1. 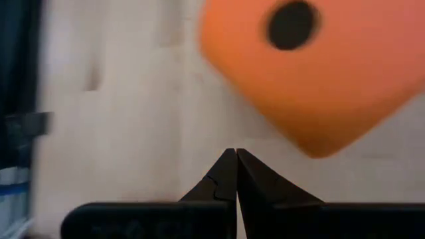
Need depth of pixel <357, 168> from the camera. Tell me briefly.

Pixel <357, 168> lies at roughly 5.2 inches from the camera.

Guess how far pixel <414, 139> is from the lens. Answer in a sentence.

In this image, the depth of pixel <414, 139> is roughly 4.8 inches.

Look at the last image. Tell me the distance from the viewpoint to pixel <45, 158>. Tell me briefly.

The z-distance from the camera to pixel <45, 158> is 10.3 inches.

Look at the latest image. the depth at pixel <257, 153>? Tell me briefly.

Measured from the camera, pixel <257, 153> is 6.3 inches away.

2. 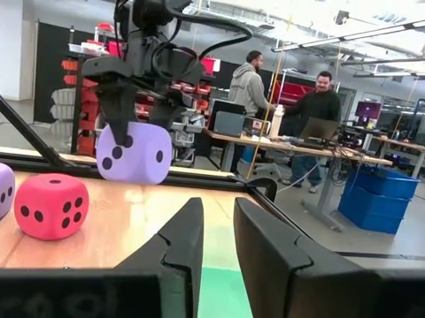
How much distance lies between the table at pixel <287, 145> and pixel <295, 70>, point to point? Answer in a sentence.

Taking depth into account, the table at pixel <287, 145> and pixel <295, 70> are 129.0 inches apart.

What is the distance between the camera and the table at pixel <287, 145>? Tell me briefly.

The depth of the table at pixel <287, 145> is 98.2 inches.

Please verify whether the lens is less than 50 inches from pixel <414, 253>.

No.

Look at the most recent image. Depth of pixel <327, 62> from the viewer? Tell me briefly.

The scene depth at pixel <327, 62> is 217.3 inches.

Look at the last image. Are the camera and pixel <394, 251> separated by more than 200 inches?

No.

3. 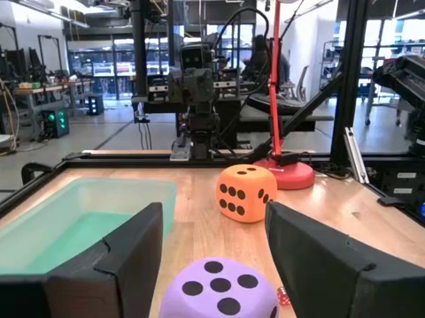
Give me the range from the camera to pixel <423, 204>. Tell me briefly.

By my estimate, pixel <423, 204> is 33.5 inches from the camera.

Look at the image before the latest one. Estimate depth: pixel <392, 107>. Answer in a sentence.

Relative to the camera, pixel <392, 107> sits at a depth of 216.0 inches.

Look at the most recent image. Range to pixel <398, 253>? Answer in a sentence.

The estimated depth of pixel <398, 253> from the camera is 16.5 inches.

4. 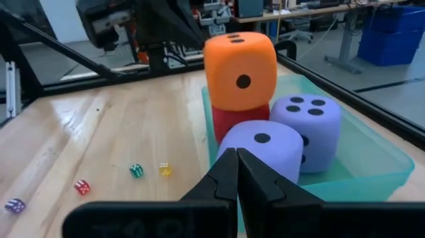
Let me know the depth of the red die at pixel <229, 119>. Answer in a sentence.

In this image, the depth of the red die at pixel <229, 119> is roughly 10.7 inches.

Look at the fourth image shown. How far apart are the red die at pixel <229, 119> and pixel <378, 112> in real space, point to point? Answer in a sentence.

Pixel <378, 112> lies at a distance from the red die at pixel <229, 119> of about 10.6 inches.

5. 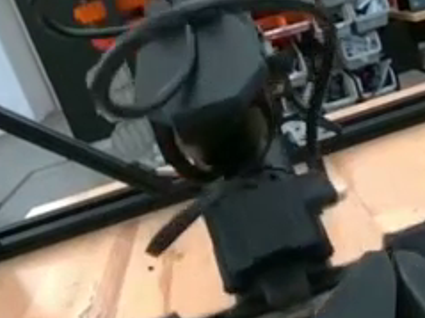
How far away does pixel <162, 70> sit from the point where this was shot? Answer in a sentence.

Seen from the camera, pixel <162, 70> lies at a depth of 11.7 inches.

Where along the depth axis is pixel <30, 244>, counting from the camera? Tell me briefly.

Pixel <30, 244> appears at a camera distance of 28.6 inches.

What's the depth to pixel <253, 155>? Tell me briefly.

The camera is separated from pixel <253, 155> by 12.4 inches.

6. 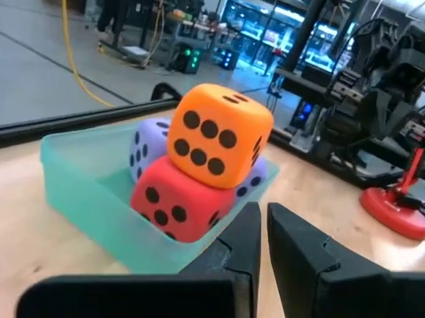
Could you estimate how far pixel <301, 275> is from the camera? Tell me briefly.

The picture puts pixel <301, 275> at a depth of 2.7 inches.

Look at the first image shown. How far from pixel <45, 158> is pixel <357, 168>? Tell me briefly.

Between pixel <357, 168> and pixel <45, 158>, the distance is 12.7 inches.

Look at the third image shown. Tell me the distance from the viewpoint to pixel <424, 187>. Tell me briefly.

Pixel <424, 187> sits 31.3 inches from the camera.

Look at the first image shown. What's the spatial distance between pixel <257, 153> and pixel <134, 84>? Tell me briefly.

The straight-line distance between pixel <257, 153> and pixel <134, 84> is 5.4 inches.

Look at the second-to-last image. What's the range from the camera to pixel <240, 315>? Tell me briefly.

Pixel <240, 315> has a depth from the camera of 12.0 inches.

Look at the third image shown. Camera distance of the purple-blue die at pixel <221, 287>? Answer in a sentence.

The camera is separated from the purple-blue die at pixel <221, 287> by 9.0 inches.

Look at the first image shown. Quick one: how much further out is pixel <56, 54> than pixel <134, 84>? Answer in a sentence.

The depth of pixel <56, 54> exceeds that of pixel <134, 84> by 2.3 inches.

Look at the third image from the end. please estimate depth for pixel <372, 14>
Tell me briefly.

The camera sees pixel <372, 14> at a depth of 90.6 inches.

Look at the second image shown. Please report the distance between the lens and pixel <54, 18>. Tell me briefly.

By my estimate, pixel <54, 18> is 176.7 inches from the camera.

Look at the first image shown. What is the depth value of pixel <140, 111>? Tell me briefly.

The distance from the camera to pixel <140, 111> is 8.2 inches.

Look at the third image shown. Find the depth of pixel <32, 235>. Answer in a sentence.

From where the picture was taken, pixel <32, 235> is about 15.2 inches away.

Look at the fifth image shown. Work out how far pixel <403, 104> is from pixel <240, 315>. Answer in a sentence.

A string stretched from pixel <403, 104> to pixel <240, 315> would measure 20.6 inches.

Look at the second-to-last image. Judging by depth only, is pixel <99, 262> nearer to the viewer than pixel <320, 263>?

No.

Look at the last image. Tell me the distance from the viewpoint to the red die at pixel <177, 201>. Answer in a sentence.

The range from the camera to the red die at pixel <177, 201> is 10.4 inches.

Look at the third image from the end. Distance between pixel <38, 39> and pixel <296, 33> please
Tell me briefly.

The Euclidean distance from pixel <38, 39> to pixel <296, 33> measures 146.4 inches.

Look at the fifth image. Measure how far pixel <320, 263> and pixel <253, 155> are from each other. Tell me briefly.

The estimated distance from pixel <253, 155> to pixel <320, 263> is 2.7 inches.

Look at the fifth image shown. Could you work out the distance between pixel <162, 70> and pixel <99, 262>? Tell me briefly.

distance from pixel <162, 70> to pixel <99, 262> is roughly 14.9 inches

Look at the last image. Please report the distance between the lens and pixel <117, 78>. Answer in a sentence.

From where the picture was taken, pixel <117, 78> is about 138.0 inches away.

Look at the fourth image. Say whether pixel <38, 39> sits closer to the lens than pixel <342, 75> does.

Yes.

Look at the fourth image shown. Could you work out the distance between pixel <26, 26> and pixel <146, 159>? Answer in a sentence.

A straight line from pixel <26, 26> to pixel <146, 159> would be 20.1 inches long.

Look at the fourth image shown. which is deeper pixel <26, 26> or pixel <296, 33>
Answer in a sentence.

Of pixel <26, 26> and pixel <296, 33>, the more remote from the camera is pixel <296, 33>.

